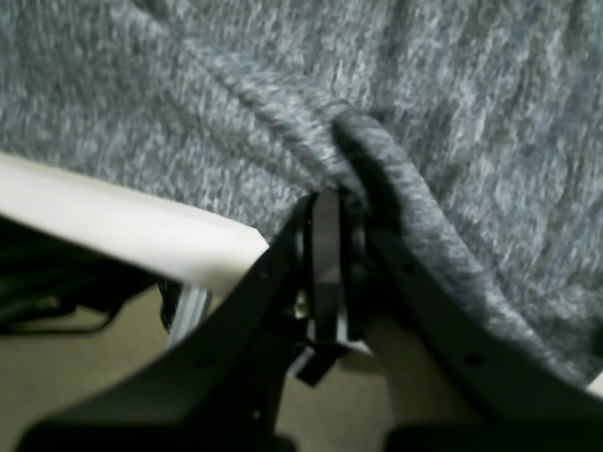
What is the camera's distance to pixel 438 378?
0.056 m

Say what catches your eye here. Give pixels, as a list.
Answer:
- worktop (89,214)
- T-shirt (497,157)

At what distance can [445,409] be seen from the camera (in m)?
0.056

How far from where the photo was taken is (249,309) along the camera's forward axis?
7.1 cm

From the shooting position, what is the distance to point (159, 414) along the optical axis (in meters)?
0.048

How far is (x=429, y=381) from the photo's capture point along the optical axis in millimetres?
60

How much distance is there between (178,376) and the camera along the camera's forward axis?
2.16 inches

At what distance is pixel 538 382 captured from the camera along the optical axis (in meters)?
0.049

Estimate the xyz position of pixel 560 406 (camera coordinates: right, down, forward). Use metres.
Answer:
(0.036, 0.025, 0.045)

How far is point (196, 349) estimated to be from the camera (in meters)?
0.060
